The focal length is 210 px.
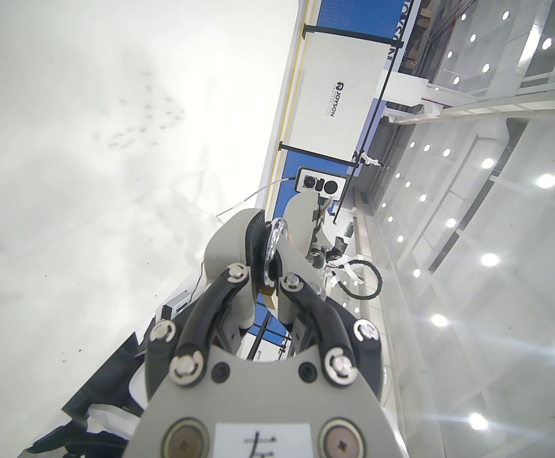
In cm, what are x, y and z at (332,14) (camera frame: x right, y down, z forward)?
(73.8, -254.4, 228.0)

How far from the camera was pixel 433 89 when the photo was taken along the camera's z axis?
4.016 metres

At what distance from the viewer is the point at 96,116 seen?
0.166 meters

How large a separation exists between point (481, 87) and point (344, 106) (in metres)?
3.483

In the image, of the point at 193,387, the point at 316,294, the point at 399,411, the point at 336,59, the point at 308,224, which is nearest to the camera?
the point at 193,387

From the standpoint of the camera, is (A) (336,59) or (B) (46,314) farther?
(A) (336,59)

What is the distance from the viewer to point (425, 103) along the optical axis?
439.5cm

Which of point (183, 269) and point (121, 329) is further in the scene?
point (183, 269)

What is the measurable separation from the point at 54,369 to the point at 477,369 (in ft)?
17.084

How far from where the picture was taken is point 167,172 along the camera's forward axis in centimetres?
27.5

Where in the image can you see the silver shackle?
(276,232)

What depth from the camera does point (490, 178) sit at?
144.96 inches

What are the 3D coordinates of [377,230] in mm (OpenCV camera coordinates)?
(3478, 65, 6685)

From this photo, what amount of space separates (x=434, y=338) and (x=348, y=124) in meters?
4.494

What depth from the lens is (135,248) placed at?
0.896 ft

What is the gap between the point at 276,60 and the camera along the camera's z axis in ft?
1.510

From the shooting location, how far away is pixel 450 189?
14.844 feet

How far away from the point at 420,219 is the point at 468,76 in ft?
10.668
